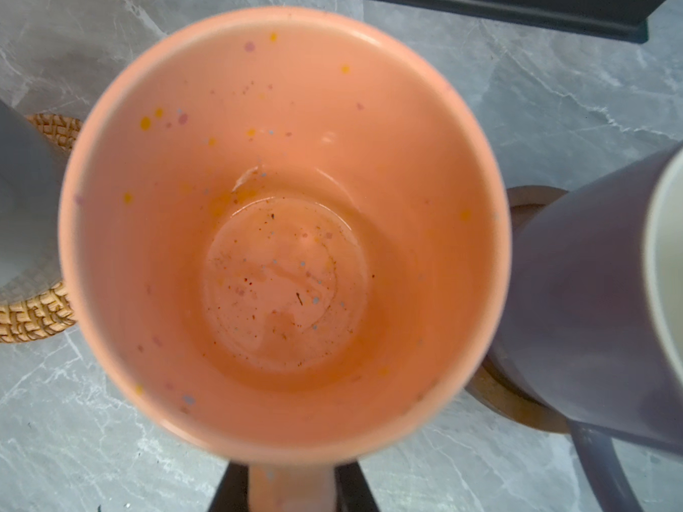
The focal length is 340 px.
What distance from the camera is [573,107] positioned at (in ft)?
0.704

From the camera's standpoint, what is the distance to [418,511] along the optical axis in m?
0.162

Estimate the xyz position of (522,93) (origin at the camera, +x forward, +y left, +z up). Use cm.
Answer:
(21.1, -10.2, 8.8)

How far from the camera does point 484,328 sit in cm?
6.6

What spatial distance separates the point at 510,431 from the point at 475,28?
0.209m

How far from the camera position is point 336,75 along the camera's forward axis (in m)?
0.073

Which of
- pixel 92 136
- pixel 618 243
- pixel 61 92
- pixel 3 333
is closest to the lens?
pixel 92 136

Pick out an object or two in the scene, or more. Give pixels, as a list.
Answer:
- orange mug (281, 227)

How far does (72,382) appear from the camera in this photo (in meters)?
0.144

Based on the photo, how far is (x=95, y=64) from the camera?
0.170m

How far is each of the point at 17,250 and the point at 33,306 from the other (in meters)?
0.044

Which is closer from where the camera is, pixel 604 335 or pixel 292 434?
pixel 292 434

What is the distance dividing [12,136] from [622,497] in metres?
0.246

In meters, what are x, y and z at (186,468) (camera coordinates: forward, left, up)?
(0.147, 0.070, -0.090)

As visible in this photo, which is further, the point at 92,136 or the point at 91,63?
the point at 91,63

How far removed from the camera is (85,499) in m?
0.137

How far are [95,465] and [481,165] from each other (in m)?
0.186

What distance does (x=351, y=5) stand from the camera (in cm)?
20.3
